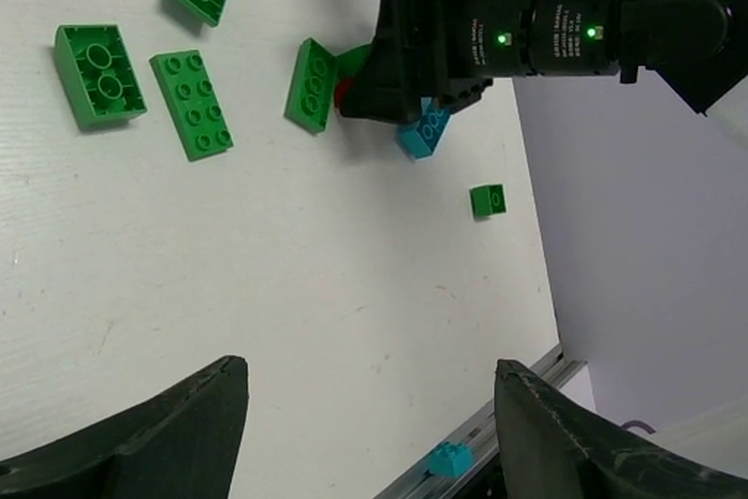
How much length does the green lego seen at [181, 72] have?
(1) 2.2 centimetres
(2) 6.2 centimetres
(3) 4.4 centimetres
(4) 3.1 centimetres
2
How far from the small green brick seen at [486, 197] is the green lego seen at [181, 72]?
(1) 101.1 centimetres
(2) 172.2 centimetres
(3) 34.8 centimetres
(4) 59.3 centimetres
3
depth from camera for the green lego seen at [181, 72]
(1) 35.6 centimetres
(2) 72.8 centimetres
(3) 17.4 centimetres
(4) 8.5 centimetres
1
What's the z-distance of the small green brick seen at [486, 197] from the camera?
(1) 61.3 centimetres
(2) 34.7 centimetres
1
